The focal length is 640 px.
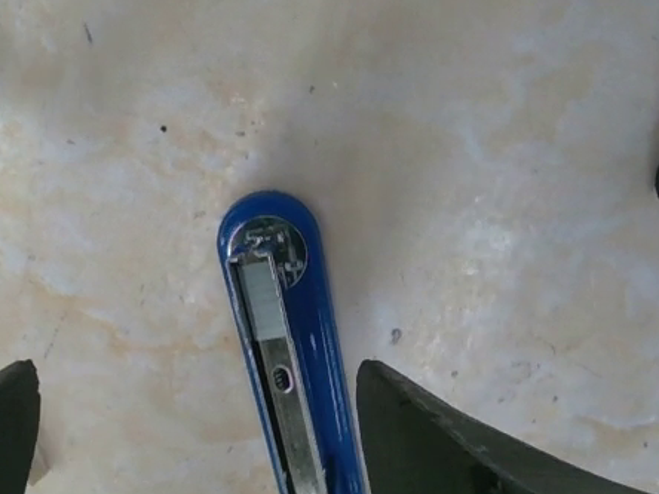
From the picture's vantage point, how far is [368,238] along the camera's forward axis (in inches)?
9.31

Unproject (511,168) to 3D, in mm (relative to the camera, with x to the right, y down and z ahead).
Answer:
(59, -26, 229)

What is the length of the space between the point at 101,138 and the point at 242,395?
114 mm

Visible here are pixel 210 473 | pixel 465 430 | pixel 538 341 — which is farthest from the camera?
pixel 210 473

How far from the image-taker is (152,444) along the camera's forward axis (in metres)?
0.26

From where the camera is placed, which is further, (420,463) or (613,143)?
(613,143)

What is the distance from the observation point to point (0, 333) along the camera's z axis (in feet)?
0.83

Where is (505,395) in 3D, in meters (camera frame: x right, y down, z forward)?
(0.063, 0.055, 0.247)

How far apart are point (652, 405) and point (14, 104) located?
0.844 feet

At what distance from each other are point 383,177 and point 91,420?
15.8 centimetres

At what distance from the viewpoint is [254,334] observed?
21.8 cm

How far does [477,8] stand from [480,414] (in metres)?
0.14

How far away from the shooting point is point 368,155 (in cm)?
23.0

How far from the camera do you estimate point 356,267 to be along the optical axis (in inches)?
9.41

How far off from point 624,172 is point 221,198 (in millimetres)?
133

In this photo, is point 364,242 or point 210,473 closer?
point 364,242

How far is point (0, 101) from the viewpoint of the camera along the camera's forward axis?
0.759 ft

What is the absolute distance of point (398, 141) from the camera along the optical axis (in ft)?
0.75

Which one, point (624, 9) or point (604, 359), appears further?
point (604, 359)

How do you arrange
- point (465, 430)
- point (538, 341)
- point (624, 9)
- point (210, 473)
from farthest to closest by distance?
point (210, 473)
point (538, 341)
point (624, 9)
point (465, 430)

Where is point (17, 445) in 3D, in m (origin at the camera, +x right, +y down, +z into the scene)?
(-0.062, 0.040, 0.118)

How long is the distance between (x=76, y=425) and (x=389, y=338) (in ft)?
0.46

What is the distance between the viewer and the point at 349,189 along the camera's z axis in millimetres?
233
